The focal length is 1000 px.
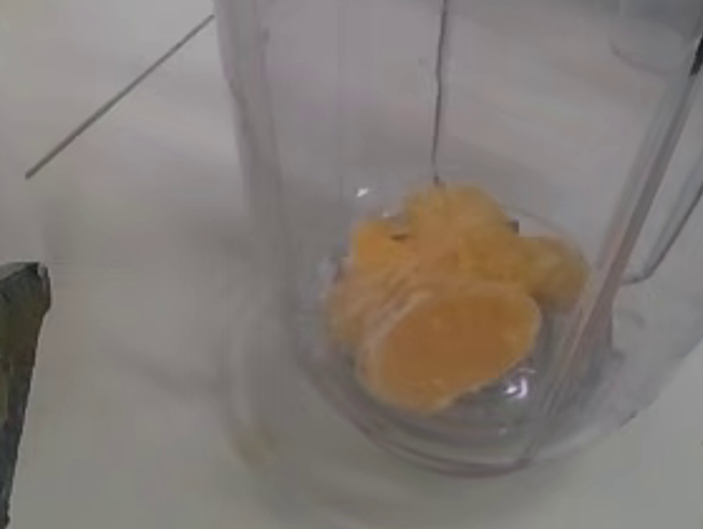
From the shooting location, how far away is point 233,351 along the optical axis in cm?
27.3

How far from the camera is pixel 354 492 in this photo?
9.73 inches

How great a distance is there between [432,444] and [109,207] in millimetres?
129

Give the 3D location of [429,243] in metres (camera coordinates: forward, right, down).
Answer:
(0.197, 0.015, -0.004)

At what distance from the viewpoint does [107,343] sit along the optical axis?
273 mm

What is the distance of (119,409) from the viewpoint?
0.852ft

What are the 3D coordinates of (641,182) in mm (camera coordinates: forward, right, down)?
(153, 43, -12)

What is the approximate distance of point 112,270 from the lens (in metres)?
0.290

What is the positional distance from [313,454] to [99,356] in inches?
2.58

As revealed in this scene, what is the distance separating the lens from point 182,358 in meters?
0.271

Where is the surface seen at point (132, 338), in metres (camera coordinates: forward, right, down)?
(0.275, -0.061, 0.021)

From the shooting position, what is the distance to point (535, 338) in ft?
0.672

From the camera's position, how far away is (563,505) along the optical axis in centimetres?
24.5

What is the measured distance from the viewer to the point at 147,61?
1.168 feet

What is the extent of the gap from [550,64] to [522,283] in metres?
0.070
